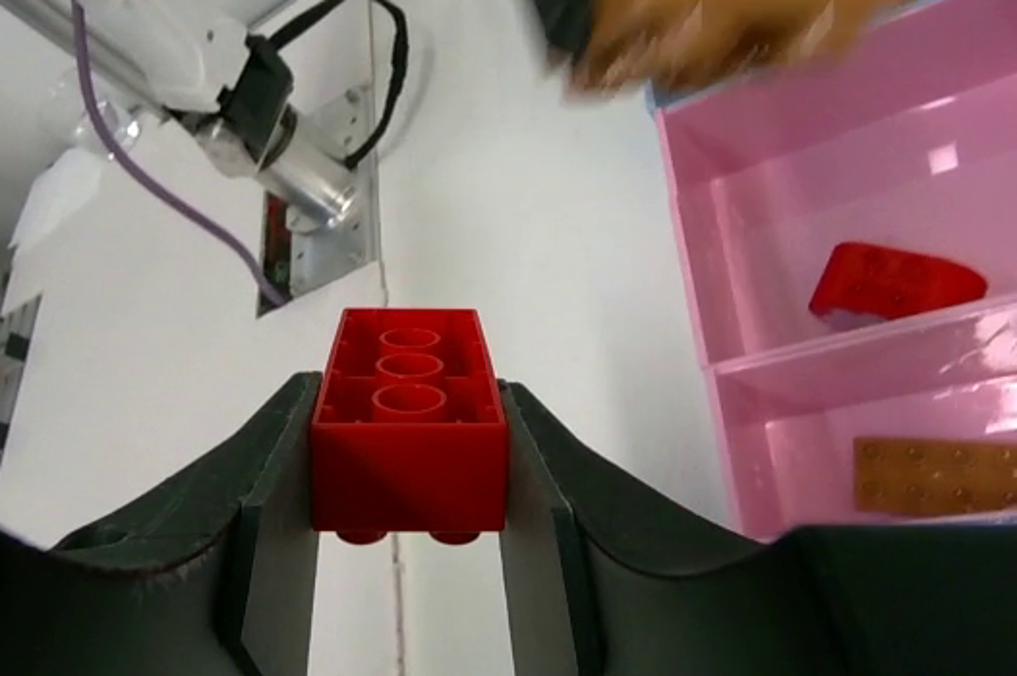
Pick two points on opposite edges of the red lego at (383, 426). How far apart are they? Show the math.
Actual span: about 3.1 cm
Edge pixels: (312, 426), (507, 426)
Apparent span = 507 - 312 = 195 px
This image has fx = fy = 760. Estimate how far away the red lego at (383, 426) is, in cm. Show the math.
Depth = focal length * actual span / apparent span = 760 * 3.1 / 195 = 12.1 cm
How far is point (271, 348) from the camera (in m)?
0.61
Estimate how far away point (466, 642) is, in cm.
41.5
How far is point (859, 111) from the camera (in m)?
0.39
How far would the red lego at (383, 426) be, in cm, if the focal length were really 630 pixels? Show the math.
Depth = focal length * actual span / apparent span = 630 * 3.1 / 195 = 10.0 cm
